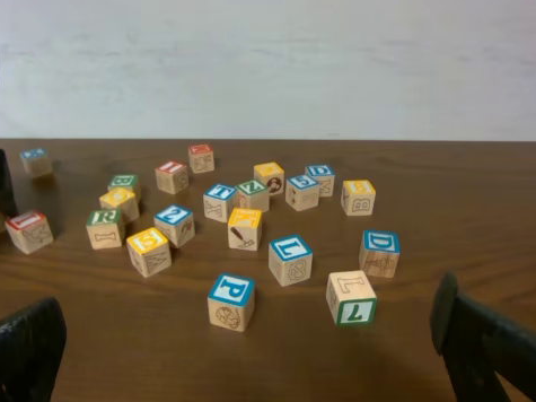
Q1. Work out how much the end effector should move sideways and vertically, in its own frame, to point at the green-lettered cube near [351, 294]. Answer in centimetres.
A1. 8.1 right, 11.5 down

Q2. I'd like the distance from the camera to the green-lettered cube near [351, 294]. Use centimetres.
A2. 28.4

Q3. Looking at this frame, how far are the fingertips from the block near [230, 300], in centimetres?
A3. 19.1

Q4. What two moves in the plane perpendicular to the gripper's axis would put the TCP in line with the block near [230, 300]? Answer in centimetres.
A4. 1.3 left, 11.7 down

